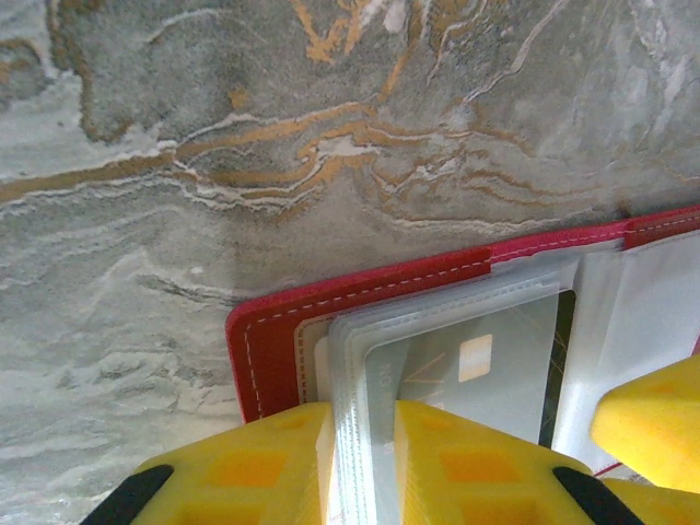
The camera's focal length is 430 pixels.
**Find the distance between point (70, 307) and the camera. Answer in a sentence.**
The range from the camera to point (70, 307) is 2.6 in.

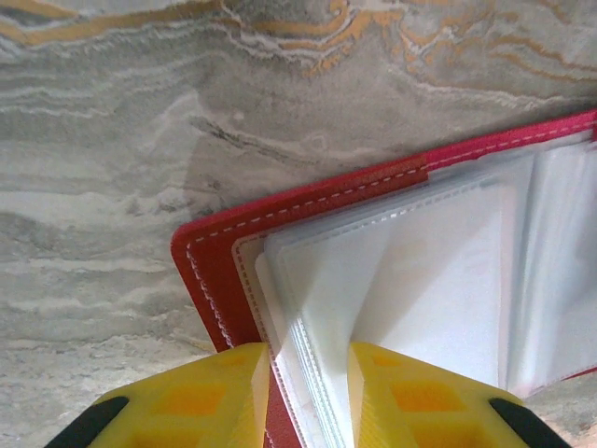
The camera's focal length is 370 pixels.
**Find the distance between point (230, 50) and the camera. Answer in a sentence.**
The range from the camera to point (230, 50) is 2.6 in.

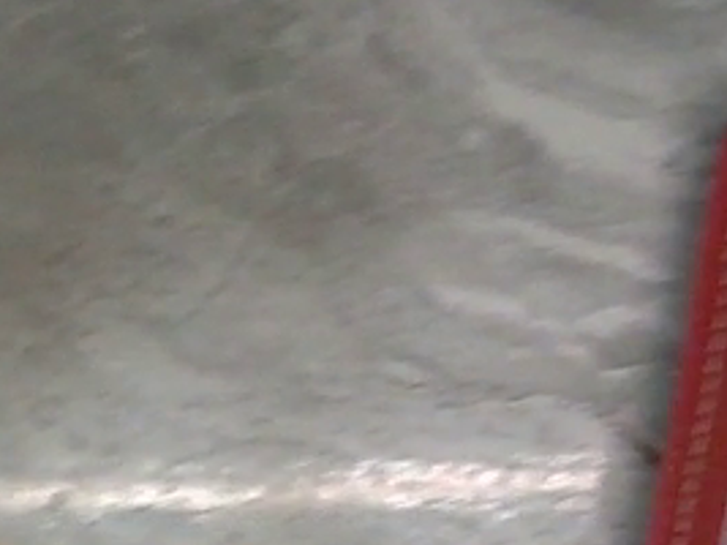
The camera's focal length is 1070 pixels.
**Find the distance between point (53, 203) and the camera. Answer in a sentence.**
The range from the camera to point (53, 203) is 4.7 in.

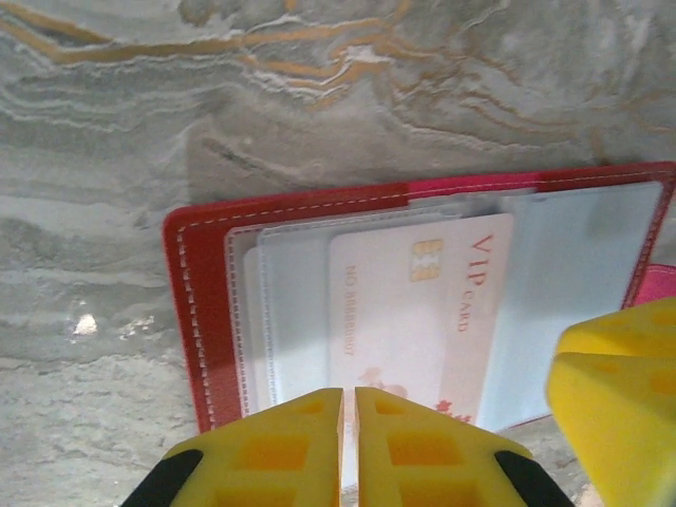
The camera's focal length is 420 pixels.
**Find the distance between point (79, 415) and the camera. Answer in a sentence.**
The range from the camera to point (79, 415) is 4.0 in.

